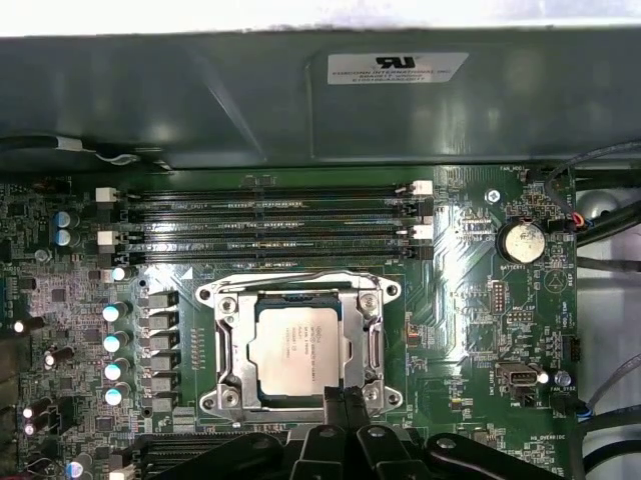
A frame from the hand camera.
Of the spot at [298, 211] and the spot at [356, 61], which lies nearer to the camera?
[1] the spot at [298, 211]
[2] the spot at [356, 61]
[2]
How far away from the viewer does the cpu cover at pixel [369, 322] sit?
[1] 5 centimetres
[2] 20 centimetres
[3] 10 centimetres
[2]
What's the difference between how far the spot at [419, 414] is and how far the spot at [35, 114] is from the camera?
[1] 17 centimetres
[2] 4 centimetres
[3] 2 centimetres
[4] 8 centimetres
[4]
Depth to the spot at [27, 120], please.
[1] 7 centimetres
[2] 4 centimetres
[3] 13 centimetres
[3]
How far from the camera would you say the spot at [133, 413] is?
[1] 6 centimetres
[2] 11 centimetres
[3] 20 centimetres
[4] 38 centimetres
[3]
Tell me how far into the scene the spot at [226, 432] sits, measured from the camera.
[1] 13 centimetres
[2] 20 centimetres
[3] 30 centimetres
[2]
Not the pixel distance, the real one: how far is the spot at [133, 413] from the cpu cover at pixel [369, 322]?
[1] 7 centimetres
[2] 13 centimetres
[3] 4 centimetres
[2]
